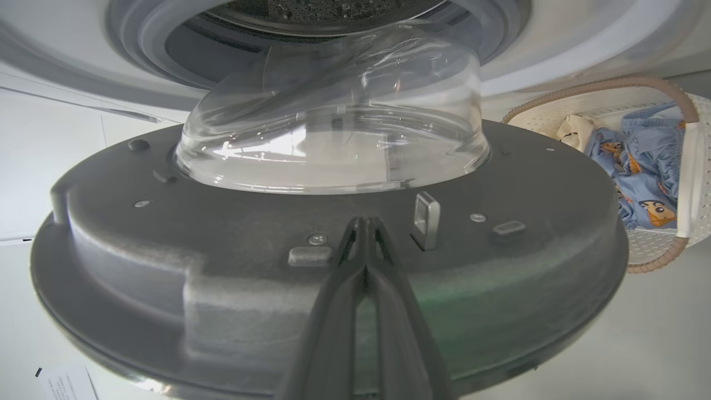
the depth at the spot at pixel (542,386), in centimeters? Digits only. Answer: 53.4
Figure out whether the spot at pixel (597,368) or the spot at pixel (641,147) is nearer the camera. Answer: spot at pixel (641,147)
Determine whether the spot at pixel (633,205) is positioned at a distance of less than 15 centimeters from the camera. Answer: no
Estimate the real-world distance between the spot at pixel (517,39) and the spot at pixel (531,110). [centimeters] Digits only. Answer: 20.9
